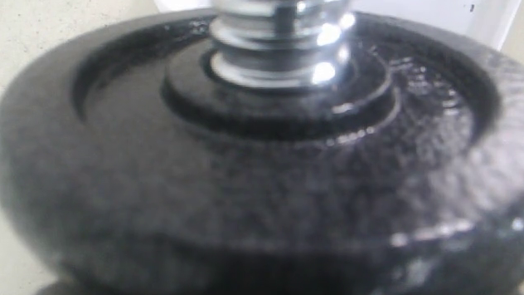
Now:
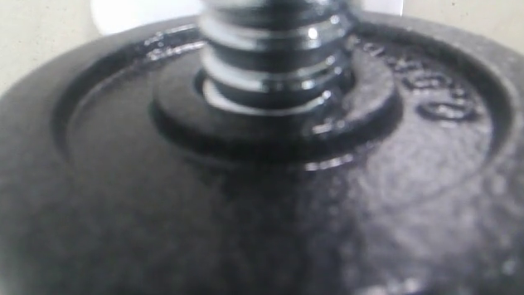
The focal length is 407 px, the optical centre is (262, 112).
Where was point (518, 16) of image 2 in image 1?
out of view
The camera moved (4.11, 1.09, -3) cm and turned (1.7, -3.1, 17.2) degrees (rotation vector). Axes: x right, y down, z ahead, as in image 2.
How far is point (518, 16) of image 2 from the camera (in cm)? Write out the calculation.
Match in image 1: out of view, so can't triangulate
Estimated depth ≈ 24.9 cm
